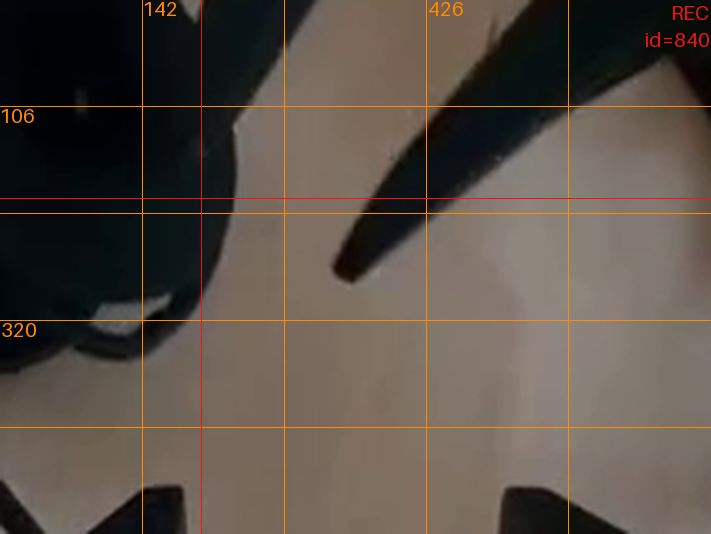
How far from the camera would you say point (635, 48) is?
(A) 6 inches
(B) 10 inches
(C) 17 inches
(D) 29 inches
A
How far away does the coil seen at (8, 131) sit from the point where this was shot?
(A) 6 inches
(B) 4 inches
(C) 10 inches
A
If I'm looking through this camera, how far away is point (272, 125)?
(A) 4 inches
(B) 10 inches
B
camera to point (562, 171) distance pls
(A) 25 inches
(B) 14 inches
B
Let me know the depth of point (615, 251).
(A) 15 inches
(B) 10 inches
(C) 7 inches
A
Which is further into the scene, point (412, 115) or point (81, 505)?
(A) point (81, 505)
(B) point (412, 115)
B
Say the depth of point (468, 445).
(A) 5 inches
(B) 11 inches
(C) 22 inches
B
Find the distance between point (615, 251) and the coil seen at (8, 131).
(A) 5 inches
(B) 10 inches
B
